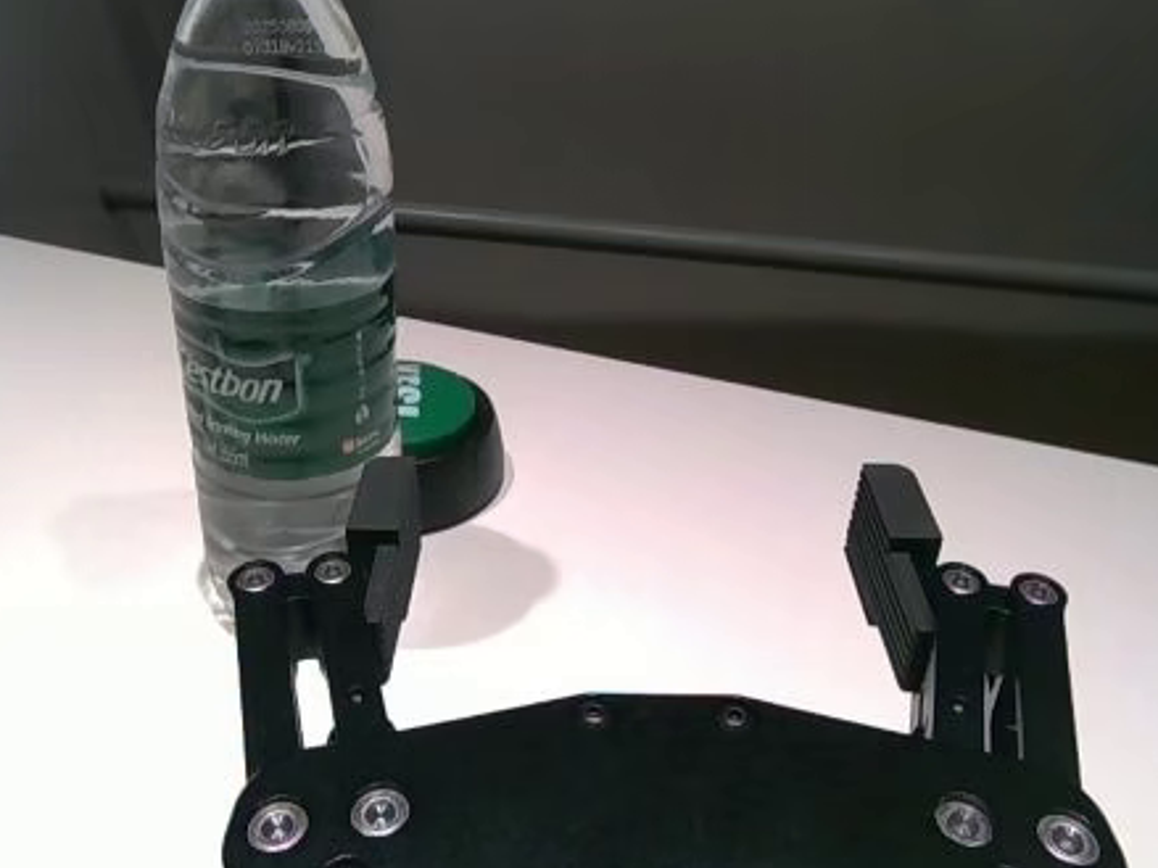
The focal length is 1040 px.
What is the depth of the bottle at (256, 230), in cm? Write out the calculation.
Real span ≈ 5.6 cm
Opposite edges: (164, 238), (390, 220)
Apparent span = √((390 − 164)² + (238 − 220)²) = 227 px
Depth = focal length × real span ÷ apparent span = 1040 × 5.6 ÷ 227 = 25.7 cm
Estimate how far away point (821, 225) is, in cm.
90.8
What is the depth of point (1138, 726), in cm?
31.3
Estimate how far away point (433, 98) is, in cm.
90.4
